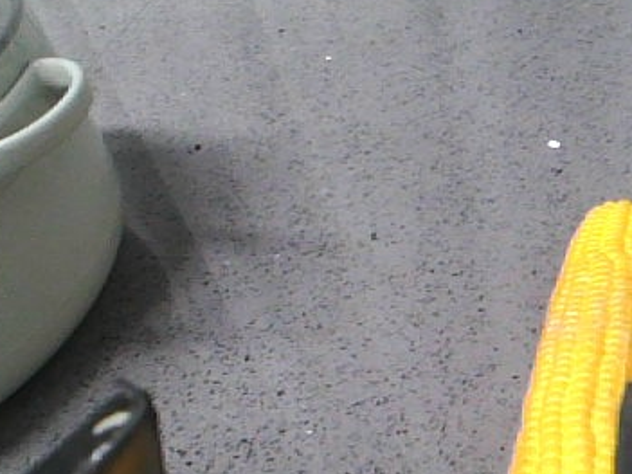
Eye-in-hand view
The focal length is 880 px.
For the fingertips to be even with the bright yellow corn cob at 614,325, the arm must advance 6in.
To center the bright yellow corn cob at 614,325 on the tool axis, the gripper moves 3in to the right and 3in down.
